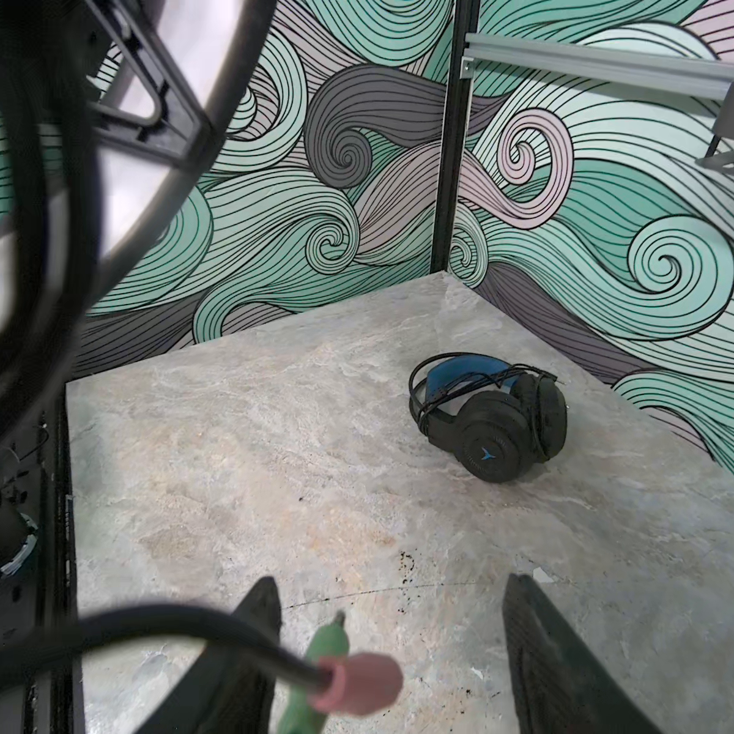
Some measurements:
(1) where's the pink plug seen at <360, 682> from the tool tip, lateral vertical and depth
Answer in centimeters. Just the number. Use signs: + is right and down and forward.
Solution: -0.5, 0.5, -1.4
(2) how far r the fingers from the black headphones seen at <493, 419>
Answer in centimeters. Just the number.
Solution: 38.2
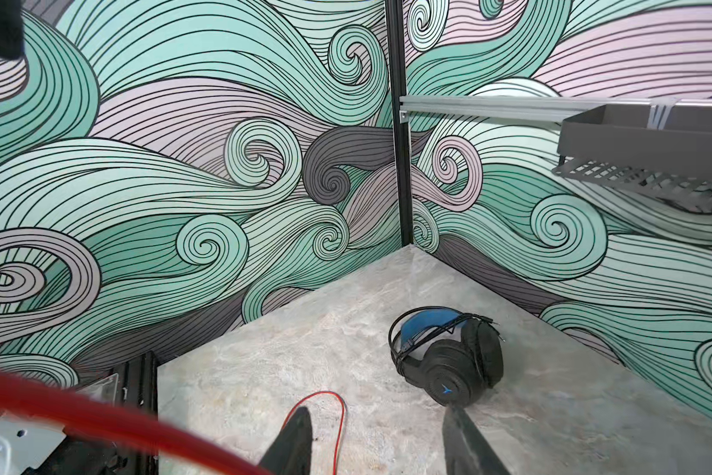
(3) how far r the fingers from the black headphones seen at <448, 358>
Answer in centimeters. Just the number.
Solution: 38.1
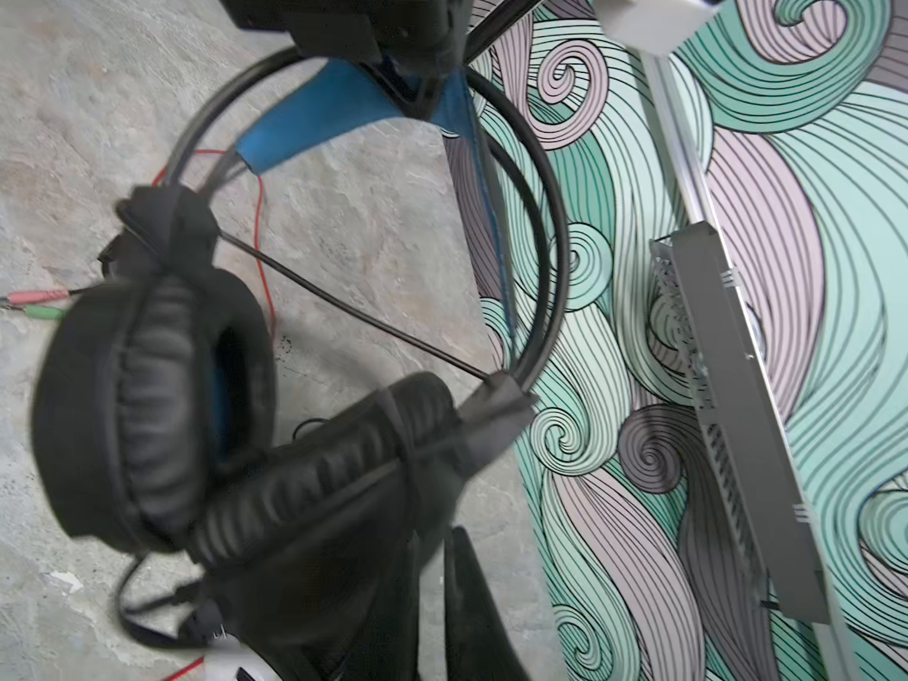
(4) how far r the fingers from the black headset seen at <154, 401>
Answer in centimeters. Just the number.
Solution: 9.2
